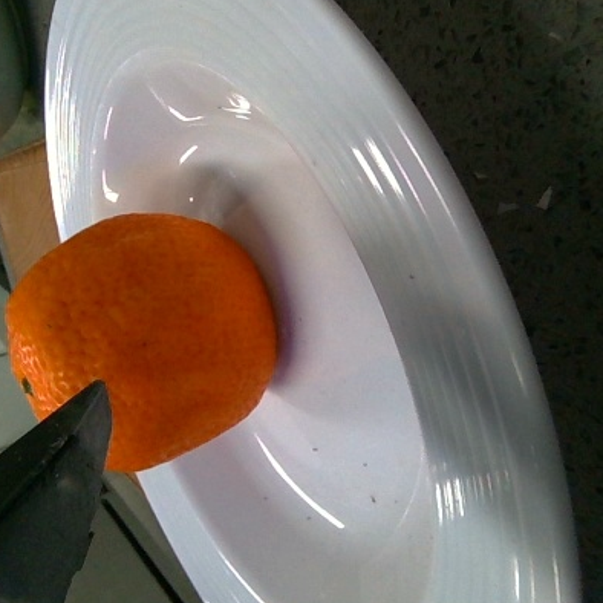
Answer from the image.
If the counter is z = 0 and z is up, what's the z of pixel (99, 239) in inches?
1.8 inches
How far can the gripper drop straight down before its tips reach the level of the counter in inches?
1.6 inches
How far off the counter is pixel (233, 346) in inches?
1.0 inches
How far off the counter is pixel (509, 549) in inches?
1.1 inches
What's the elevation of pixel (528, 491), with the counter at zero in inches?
1.2 inches
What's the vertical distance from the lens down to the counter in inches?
3.6 inches
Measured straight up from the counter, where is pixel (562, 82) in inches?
0.0 inches
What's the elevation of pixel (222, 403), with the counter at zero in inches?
1.3 inches
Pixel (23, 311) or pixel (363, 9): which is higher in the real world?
pixel (23, 311)
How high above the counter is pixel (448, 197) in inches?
1.3 inches
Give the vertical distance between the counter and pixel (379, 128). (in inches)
1.3 inches
